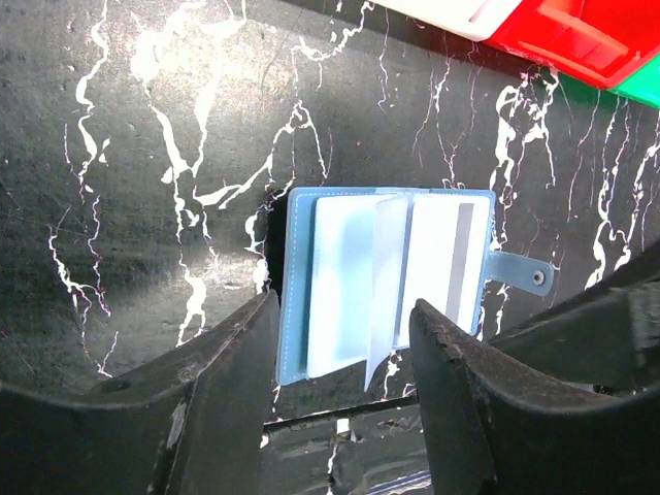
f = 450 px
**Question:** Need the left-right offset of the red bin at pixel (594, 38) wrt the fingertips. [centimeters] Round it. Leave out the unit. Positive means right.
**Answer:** +14

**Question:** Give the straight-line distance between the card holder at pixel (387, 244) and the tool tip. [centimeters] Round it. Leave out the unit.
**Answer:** 11

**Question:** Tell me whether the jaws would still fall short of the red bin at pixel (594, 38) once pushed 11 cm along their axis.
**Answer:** yes

